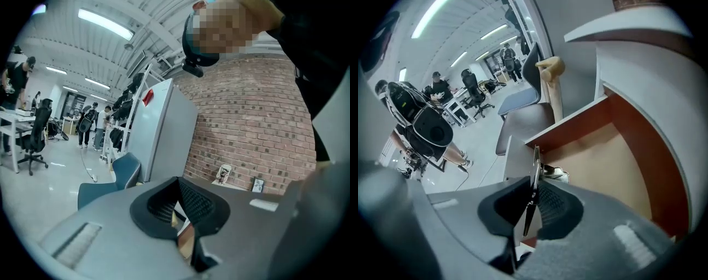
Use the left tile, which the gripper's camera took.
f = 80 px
[request] what depth is pixel (149, 67) at
Roughly is fine. Spell it out.
[reply] ninety centimetres
[request] Camera-to-patterned cup located at (224, 173) range? Roughly is fine. Spell it out.
[reply] sixty-three centimetres
[request] Looking at this photo, what's the depth of pixel (121, 155)? Roughly is fine. Spell it out.
[reply] eighty-five centimetres
[request] Please report the distance between the lens and pixel (148, 144). Roughly is fine. Spell it out.
[reply] fifty-nine centimetres
[request] How much distance separates the camera from pixel (229, 192)? Roughly is fine. Spell it out.
[reply] six centimetres
[request] At what distance from the camera does pixel (186, 129) appear? Roughly is fine. Spell it out.
[reply] eighty-four centimetres
